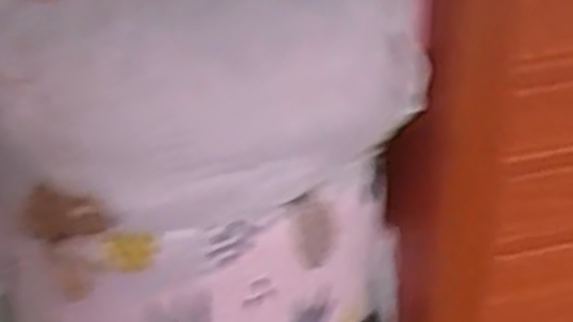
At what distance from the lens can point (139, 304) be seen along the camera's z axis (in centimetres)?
114.9

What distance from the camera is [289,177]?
113.9 cm

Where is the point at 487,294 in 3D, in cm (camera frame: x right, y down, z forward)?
(28.2, 18.7, 141.2)

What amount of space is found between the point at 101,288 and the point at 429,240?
1.519 feet

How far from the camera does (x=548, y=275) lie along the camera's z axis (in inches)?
55.73

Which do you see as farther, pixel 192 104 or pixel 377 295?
pixel 377 295

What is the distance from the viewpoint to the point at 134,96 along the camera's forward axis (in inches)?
42.85

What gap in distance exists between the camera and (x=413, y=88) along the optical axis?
4.007 feet

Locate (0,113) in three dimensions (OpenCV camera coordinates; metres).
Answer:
(-0.318, -0.053, 1.106)

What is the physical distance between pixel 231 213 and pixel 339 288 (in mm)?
236

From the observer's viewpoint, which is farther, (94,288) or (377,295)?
(377,295)

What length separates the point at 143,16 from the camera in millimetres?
1068

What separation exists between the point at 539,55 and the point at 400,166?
0.22 metres

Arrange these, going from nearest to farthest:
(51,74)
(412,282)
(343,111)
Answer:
1. (51,74)
2. (343,111)
3. (412,282)

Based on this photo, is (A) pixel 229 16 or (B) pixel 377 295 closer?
(A) pixel 229 16

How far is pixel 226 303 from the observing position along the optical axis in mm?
1178

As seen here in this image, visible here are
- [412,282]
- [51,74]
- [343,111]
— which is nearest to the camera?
[51,74]

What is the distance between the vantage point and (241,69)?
111.0 centimetres

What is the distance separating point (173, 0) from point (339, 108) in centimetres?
22.8

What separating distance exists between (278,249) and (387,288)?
39.5 centimetres

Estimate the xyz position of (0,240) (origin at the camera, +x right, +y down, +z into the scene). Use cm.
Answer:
(-37.6, 10.5, 130.6)

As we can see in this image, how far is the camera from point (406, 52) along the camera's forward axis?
1.19 metres

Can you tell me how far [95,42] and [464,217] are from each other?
0.56 metres
